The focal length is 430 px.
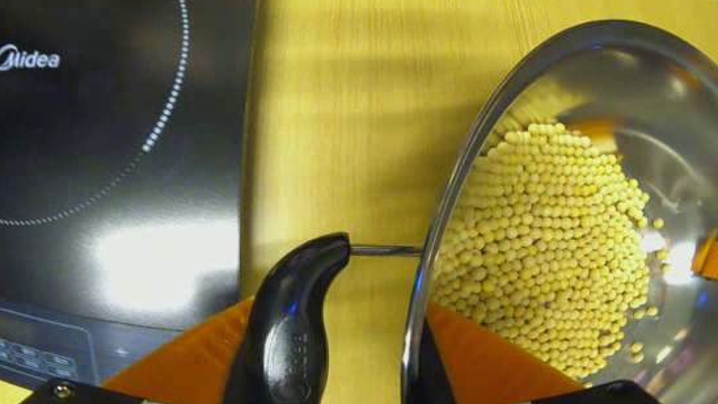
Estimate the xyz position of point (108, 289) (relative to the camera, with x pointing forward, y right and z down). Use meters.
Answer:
(0.182, -0.125, 0.056)

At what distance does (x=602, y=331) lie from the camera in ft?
0.66

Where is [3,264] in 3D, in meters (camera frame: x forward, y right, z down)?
(0.167, -0.194, 0.051)

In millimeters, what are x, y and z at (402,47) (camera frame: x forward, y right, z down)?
(262, 30, -116)

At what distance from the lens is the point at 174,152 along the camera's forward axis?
19.1cm

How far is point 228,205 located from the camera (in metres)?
0.20

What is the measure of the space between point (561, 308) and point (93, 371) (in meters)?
0.25

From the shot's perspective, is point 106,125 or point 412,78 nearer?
point 106,125

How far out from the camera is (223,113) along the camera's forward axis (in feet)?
0.65

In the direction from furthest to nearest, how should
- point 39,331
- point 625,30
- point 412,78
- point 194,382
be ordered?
point 412,78, point 39,331, point 625,30, point 194,382

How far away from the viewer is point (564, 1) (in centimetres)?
29.1

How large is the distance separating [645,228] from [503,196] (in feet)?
0.35

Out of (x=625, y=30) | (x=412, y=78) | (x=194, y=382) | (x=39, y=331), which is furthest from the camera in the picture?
(x=412, y=78)

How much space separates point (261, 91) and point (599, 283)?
23.8cm

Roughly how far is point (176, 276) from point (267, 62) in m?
0.16

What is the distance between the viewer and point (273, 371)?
10.5 cm

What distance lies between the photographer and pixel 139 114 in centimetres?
18.7

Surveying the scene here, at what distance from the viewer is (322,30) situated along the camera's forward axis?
0.830 ft

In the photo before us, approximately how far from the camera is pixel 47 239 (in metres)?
0.17

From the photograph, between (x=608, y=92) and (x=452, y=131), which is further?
(x=452, y=131)

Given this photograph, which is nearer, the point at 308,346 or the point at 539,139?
the point at 308,346

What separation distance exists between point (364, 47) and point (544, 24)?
156 mm

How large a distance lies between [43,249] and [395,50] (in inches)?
10.09
